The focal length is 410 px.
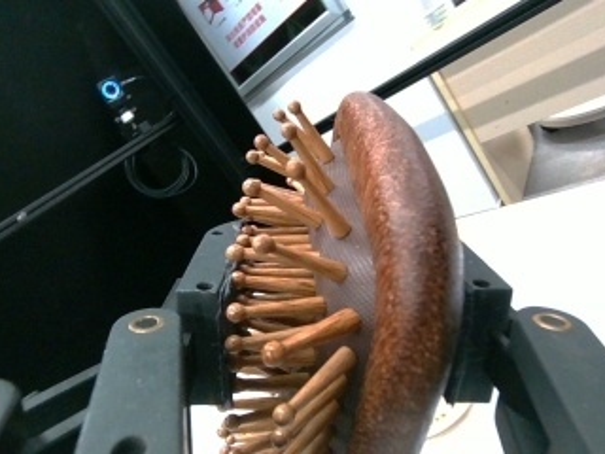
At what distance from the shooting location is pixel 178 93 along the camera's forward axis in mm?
1502

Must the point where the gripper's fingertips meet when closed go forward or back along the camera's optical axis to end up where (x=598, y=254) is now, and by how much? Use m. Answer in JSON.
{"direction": "forward", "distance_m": 0.212}

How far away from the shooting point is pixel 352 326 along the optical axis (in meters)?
0.07

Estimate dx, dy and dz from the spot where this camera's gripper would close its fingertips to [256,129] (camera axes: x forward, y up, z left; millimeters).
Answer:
(1435, 374, 181)

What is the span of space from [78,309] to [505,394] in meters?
1.45

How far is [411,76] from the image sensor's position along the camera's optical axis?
3.555ft

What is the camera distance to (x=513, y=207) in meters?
0.48

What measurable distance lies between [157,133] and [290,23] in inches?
24.53

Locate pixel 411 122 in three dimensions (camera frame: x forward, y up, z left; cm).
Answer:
(148.7, 37.7, -38.9)

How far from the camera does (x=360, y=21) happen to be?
4.392ft

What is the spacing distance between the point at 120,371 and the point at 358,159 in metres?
0.05

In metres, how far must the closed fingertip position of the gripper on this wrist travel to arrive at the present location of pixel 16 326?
1.38

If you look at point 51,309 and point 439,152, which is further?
point 439,152

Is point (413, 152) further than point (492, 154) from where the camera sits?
No

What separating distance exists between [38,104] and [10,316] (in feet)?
2.19

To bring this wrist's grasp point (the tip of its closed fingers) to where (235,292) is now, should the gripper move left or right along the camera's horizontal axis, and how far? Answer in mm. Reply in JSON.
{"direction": "left", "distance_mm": 19}

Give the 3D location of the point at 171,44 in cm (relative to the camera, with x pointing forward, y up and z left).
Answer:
(148.2, 66.8, 48.1)

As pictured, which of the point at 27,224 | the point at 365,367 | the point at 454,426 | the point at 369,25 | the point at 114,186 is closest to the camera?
the point at 365,367

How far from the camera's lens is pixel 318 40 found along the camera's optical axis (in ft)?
4.72

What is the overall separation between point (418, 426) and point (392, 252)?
0.088ft

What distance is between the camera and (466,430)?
0.27 meters

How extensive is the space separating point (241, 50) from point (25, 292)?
1138 millimetres

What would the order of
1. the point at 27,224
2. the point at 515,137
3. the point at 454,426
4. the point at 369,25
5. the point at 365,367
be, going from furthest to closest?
1. the point at 515,137
2. the point at 369,25
3. the point at 27,224
4. the point at 454,426
5. the point at 365,367

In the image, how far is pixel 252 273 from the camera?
88 mm

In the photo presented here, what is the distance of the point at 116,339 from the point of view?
6.5cm

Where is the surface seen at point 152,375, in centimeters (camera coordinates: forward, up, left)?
(5.8, -2.1, 2.2)
